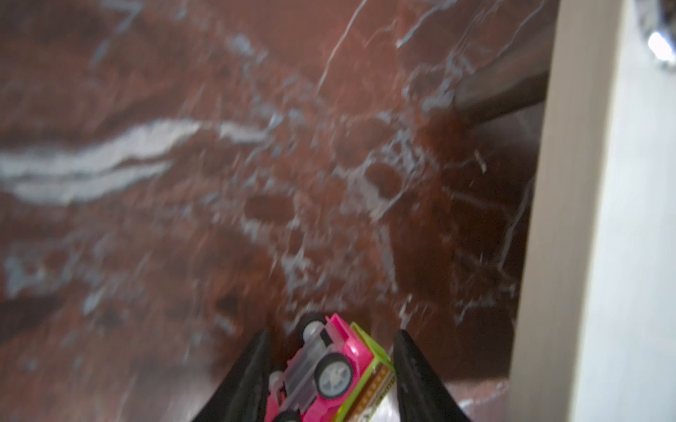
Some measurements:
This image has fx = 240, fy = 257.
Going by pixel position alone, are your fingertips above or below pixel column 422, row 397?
above
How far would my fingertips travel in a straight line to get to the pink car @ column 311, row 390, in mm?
18mm
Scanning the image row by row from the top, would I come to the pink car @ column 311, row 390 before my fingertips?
no
